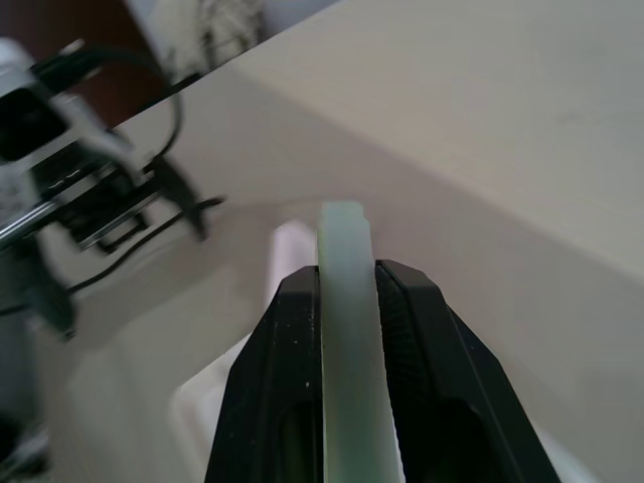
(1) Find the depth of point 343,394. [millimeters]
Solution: Approximately 85 mm.
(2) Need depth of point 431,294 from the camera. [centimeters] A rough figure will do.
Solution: The camera is 8 cm from point 431,294.
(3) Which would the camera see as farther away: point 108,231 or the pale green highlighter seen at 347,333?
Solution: My answer is point 108,231.
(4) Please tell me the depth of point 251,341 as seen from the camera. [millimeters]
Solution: Around 68 mm.
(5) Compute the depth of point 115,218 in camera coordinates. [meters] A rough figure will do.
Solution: Its depth is about 0.26 m.
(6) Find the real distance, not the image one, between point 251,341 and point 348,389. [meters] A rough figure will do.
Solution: roughly 0.03 m
